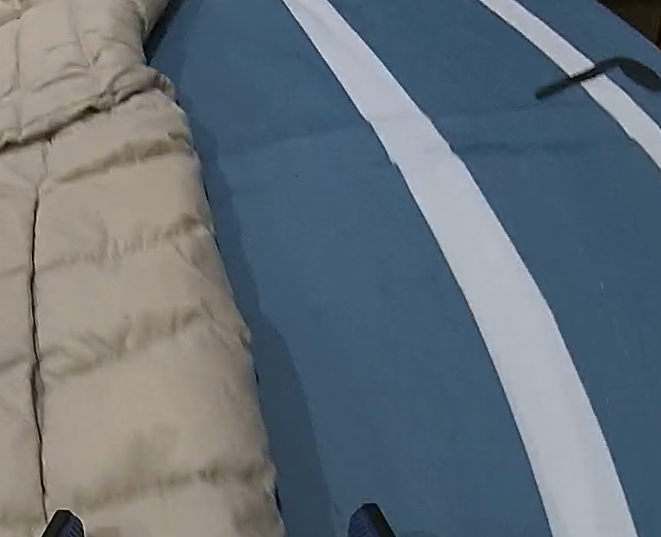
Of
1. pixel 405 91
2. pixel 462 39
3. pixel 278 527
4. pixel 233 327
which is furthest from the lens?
pixel 462 39

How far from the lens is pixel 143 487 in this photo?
0.115 metres

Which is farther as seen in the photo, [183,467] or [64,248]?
[64,248]

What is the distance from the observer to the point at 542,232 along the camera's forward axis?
19.3 centimetres

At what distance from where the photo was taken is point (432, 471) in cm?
14.0

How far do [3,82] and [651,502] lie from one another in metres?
0.357

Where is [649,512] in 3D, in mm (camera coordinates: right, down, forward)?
(100, 63, 126)

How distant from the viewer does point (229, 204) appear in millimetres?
211

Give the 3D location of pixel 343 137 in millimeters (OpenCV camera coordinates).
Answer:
(7, -58, 233)

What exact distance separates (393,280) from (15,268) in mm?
134

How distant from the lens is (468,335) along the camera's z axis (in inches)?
6.58

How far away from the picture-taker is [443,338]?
167 mm

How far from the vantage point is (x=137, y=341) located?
144 millimetres

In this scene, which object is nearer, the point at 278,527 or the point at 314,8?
the point at 278,527

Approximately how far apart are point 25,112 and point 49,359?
159 millimetres

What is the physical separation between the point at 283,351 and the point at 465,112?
0.151 m

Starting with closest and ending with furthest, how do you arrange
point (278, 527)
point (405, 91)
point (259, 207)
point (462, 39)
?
1. point (278, 527)
2. point (259, 207)
3. point (405, 91)
4. point (462, 39)

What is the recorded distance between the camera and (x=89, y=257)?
16.6cm

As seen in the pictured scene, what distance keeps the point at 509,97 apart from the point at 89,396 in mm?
234

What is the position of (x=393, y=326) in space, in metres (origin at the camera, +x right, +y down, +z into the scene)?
(0.020, 0.018, 0.171)

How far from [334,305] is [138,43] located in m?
0.194

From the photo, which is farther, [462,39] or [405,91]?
[462,39]

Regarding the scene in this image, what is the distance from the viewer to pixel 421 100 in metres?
0.250
